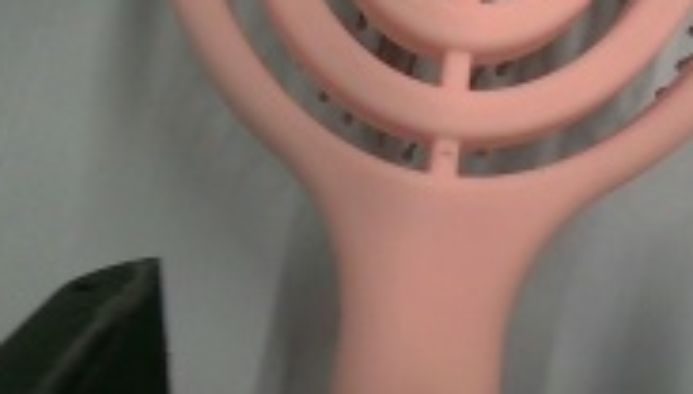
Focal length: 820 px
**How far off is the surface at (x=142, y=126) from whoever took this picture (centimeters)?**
around 13.2cm

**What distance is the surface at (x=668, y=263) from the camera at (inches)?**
around 4.6in

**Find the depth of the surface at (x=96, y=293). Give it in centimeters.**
around 8.7cm

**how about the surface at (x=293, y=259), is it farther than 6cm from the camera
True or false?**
true

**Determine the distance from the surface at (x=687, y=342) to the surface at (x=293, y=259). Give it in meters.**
around 0.059m

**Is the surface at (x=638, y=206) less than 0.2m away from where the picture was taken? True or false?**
true

